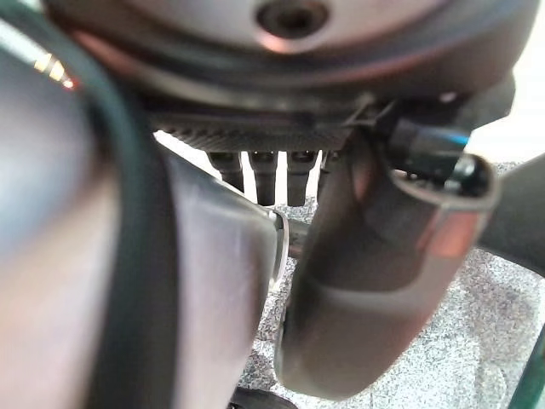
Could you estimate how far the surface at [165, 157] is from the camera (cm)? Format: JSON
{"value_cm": 6.7}
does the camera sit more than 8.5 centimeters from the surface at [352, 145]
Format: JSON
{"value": false}
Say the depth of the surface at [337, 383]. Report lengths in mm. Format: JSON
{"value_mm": 91}
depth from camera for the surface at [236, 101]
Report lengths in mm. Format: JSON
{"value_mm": 60}
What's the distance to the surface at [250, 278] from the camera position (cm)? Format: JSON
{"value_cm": 10.5}
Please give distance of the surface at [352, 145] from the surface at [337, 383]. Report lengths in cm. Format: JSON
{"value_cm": 8.1}
